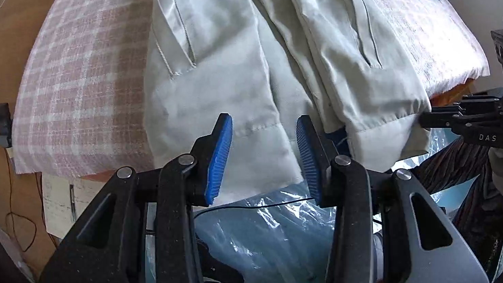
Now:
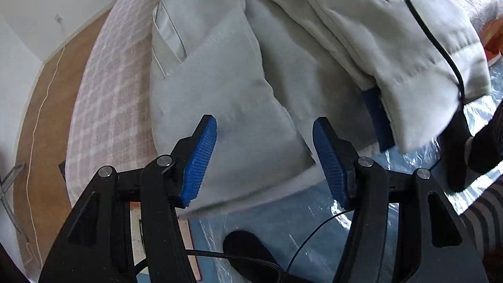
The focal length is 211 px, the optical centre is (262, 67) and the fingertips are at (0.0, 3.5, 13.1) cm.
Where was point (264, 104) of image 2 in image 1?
[272, 128]
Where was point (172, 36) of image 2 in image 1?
[178, 27]
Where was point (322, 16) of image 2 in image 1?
[317, 61]
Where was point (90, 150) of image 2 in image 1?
[48, 116]
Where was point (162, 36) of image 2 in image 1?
[168, 23]
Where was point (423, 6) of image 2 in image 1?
[393, 75]
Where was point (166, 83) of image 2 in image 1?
[174, 82]
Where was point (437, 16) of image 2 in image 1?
[402, 87]
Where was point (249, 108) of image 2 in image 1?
[259, 128]
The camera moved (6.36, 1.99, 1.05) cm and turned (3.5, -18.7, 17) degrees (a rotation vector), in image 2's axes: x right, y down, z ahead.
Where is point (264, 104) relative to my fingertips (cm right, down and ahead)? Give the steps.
Same point in image 1: (272, 128)
Lens distortion: small
With the camera's turn undone = (272, 128) rotated by (-3.5, 18.7, -17) degrees = (367, 131)
Disparity in x = 367 - 264 = 103 px
Pixels from centre = 367 - 262 = 105 px
Depth = (focal length × move right - pixels from centre × move ahead) / disparity = (211 × 6.36 - 105 × 1.05) / 103 = (1341.96 - 110.25) / 103 = 1231.71 / 103 = 12.0 cm
Right of the camera = (x - centre x) × depth / focal length = (264 - 262) × 12.0 / 211 = 0.1 cm
Down from the camera = (y - centre y) × depth / focal length = (104 - 67) × 12.0 / 211 = 2.1 cm
Offset = (right, down, depth) - fingertips = (0.1, 2.1, 12.0) - (0.0, 3.5, 13.1) = (0.1, -1.4, -1.1) cm
Between the fingers? maybe
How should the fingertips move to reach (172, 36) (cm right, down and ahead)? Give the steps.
Same point in image 1: (178, 27)
Lens distortion: small
With the camera's turn undone = (178, 27) rotated by (-3.5, 18.7, -17) degrees = (245, 57)
Disparity in x = 245 - 172 = 73 px
Pixels from centre = 245 - 262 = -17 px
Depth = (focal length × move right - pixels from centre × move ahead) / disparity = (211 × 6.36 - (-17) × 1.05) / 73 = (1341.96 - (-17.85)) / 73 = 1359.81 / 73 = 18.6 cm
Right of the camera ≈ -8.6 cm
Down from the camera ≈ -3.0 cm
Offset = (right, down, depth) - fingertips = (-8.6, -3.0, 18.6) - (0.0, 3.5, 13.1) = (-8.6, -6.5, 5.5) cm
Between the fingers? no
